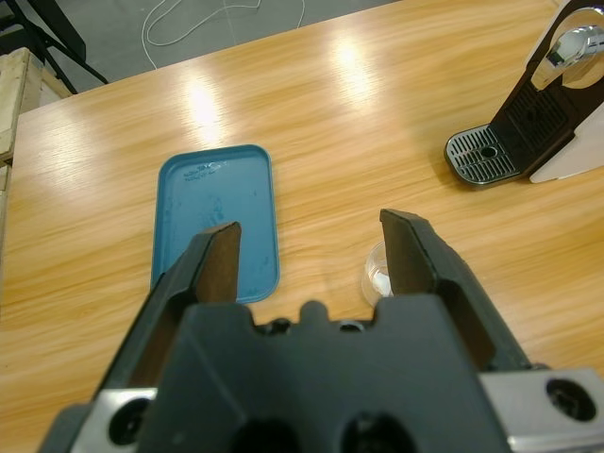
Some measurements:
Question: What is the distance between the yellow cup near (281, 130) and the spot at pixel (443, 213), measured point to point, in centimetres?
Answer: I don't see a yellow cup.

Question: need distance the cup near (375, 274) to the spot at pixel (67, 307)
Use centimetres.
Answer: approx. 42 cm

